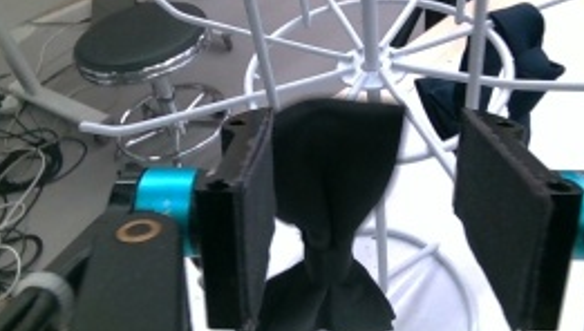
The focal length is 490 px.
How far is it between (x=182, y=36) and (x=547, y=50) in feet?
2.642

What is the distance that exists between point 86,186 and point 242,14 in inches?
40.24

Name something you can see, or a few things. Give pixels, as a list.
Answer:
- black bow tie [327, 193]

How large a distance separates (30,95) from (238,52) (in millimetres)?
721

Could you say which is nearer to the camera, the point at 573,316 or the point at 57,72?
the point at 573,316

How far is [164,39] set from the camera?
3.600 feet

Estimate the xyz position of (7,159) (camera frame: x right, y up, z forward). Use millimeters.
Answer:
(-850, 20, 1506)

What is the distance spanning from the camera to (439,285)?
0.338 m

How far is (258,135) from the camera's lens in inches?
3.56

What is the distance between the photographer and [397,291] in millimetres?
340

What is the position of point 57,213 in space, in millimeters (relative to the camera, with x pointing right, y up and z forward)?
(-636, -128, 1372)

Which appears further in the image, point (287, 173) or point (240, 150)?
point (287, 173)

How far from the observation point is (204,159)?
54.63 inches

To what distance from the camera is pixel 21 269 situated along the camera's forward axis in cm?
124.6

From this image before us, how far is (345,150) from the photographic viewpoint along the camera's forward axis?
107 mm

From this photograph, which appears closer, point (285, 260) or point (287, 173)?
point (287, 173)

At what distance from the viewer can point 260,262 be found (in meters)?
0.087
